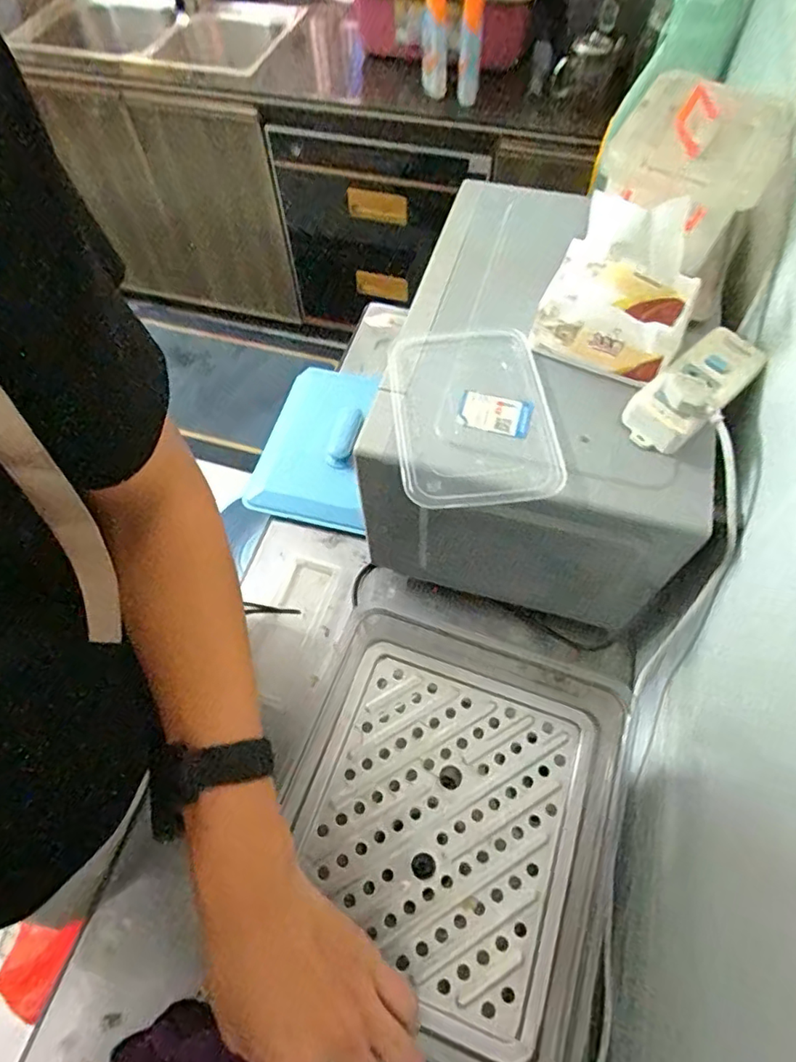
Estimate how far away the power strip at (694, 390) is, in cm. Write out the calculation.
Endpoints: (632, 442), (747, 341)
True span: about 13.9 cm
Apparent span = sqrt((747 - 632)^2 + (442 - 341)^2) = 153 px
Focal length: about 580 px
Depth = focal length * true span / apparent span = 580 * 13.9 / 153 = 52.7 cm
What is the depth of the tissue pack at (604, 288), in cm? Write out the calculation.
Endpoints: (686, 198), (625, 381)
True span: about 17.5 cm
Apparent span = sqrt((686 - 625)^2 + (381 - 198)^2) = 193 px
Depth = focal length * true span / apparent span = 580 * 17.5 / 193 = 52.6 cm
